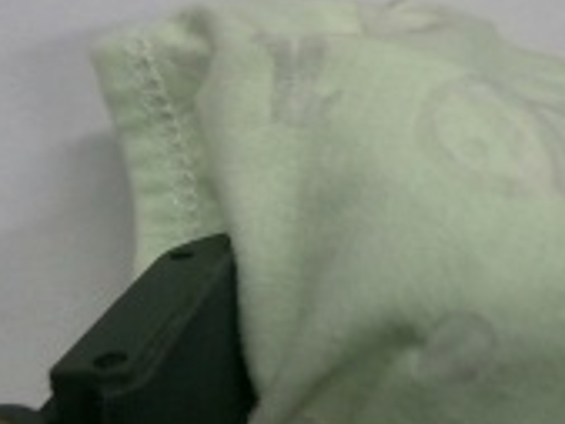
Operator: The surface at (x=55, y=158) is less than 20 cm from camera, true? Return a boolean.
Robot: True
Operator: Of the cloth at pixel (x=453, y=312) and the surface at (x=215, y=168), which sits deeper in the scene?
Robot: The surface at (x=215, y=168).
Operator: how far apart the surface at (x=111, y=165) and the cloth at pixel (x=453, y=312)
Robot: 9.2 cm.
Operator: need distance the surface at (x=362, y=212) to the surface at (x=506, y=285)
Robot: 1.8 cm.
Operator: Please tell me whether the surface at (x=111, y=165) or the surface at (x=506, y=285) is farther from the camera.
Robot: The surface at (x=111, y=165).
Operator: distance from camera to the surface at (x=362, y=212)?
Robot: 8.1 cm.
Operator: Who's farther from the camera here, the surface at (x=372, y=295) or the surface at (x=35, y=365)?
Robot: The surface at (x=35, y=365).
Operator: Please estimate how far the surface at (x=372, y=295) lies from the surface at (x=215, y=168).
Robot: 3.0 cm.
